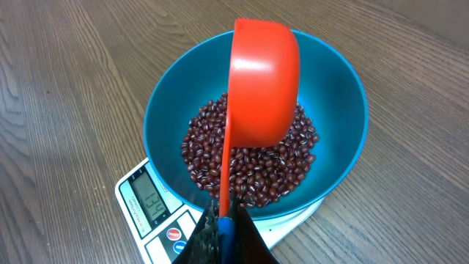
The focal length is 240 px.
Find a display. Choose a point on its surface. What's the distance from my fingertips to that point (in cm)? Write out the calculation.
Where the fingertips would meet: pixel (232, 218), depth ~ 9.5 cm
Display: pixel (150, 201), depth ~ 24.6 cm
Forward = object depth - fingertip depth = 24.6 - 9.5 = 15.1 cm
Right of the fingertips ~ -8.5 cm
Down from the fingertips ~ 3.8 cm
Distance = sqrt(forward**2 + right**2 + down**2) = sqrt(15.1**2 + (-8.5)**2 + 3.8**2) = 17.7 cm
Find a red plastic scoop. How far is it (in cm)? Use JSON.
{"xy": [264, 63], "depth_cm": 9.7}
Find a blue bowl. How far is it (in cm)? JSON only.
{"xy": [193, 83], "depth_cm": 23.3}
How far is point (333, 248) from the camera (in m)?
0.215
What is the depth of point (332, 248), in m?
0.215
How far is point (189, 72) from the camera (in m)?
0.226
